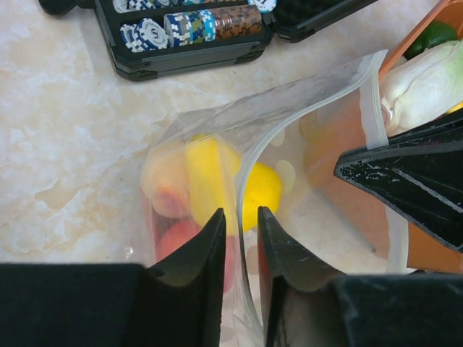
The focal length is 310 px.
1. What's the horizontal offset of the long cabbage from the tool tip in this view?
Right 200 millimeters.
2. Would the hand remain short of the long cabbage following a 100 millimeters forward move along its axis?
Yes.
